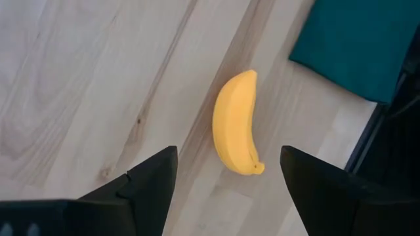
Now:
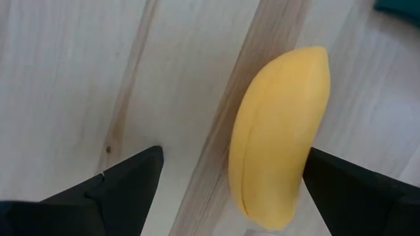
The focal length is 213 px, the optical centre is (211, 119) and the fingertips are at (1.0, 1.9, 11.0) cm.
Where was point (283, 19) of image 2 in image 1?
[240, 59]
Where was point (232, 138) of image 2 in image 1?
[213, 119]
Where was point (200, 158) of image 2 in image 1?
[189, 133]
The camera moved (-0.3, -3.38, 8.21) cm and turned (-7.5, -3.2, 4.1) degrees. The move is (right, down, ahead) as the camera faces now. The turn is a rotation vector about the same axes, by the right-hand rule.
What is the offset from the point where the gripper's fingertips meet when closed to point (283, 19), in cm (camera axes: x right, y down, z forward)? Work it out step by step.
Same point in image 1: (240, 59)
Lens distortion: small
With the camera's turn undone = (240, 59) rotated by (7.5, 3.2, -4.1) degrees = (248, 24)
Disparity in x = 248 - 283 = -35 px
Pixels from centre = 248 - 211 = 37 px
Depth = (focal length * move right - pixels from centre * move ahead) / disparity = (213 * (-0.3) - 37 * 8.21) / (-35) = (-63.9 - 303.77) / (-35) = -367.67 / (-35) = 10.5 cm
Right of the camera = (x - centre x) * depth / focal length = (283 - 211) * 10.5 / 213 = 3.5 cm
Down from the camera = (y - centre y) * depth / focal length = (19 - 119) * 10.5 / 213 = -4.9 cm
From the fingertips = (right, down, depth) - fingertips = (3.5, -4.9, 10.5) - (1.0, 1.9, 11.0) = (2.5, -6.8, -0.5) cm
If I closed now, would that point be between the fingertips? no
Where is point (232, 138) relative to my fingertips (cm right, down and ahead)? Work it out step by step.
Same point in image 1: (213, 119)
Lens distortion: small
With the camera's turn undone = (213, 119) rotated by (7.5, 3.2, -4.1) degrees = (224, 90)
Disparity in y = 90 - 138 = -48 px
Pixels from centre = 90 - 119 = -29 px
Depth = (focal length * move down - pixels from centre * move ahead) / disparity = (213 * (-3.38) - (-29) * 8.21) / (-48) = (-719.94 - (-238.09)) / (-48) = -481.85 / (-48) = 10.0 cm
Right of the camera = (x - centre x) * depth / focal length = (232 - 211) * 10.0 / 213 = 1.0 cm
Down from the camera = (y - centre y) * depth / focal length = (138 - 119) * 10.0 / 213 = 0.9 cm
From the fingertips = (right, down, depth) - fingertips = (1.0, 0.9, 10.0) - (1.0, 1.9, 11.0) = (0.0, -1.0, -1.0) cm
If I closed now, would that point be between the fingertips? maybe
